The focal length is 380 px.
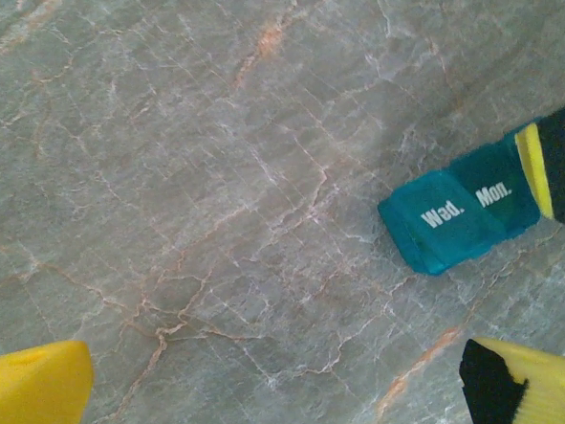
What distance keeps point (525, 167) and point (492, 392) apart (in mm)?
101

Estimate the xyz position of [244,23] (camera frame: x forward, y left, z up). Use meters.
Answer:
(0.191, 0.020, 0.096)

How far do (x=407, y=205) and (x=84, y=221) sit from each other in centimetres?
14.4

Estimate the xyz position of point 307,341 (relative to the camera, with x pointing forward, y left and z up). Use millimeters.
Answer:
(170, -11, -59)

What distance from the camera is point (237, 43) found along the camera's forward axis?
19.0cm

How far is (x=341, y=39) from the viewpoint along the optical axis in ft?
0.64

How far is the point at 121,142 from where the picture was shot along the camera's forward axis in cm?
17.8

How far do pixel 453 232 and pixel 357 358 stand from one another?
7.1 cm

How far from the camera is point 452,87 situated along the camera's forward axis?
194 mm

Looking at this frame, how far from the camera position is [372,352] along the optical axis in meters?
0.17

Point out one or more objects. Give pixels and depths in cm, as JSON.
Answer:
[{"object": "pill box", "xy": [460, 218], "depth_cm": 14.9}]

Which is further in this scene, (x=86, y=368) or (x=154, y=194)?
(x=154, y=194)

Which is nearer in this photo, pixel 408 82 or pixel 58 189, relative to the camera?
pixel 58 189

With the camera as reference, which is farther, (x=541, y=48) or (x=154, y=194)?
(x=541, y=48)

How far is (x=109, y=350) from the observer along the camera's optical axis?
16.3cm

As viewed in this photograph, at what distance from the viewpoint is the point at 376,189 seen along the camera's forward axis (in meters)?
0.18

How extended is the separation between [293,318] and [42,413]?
0.11m

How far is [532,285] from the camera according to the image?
181 mm
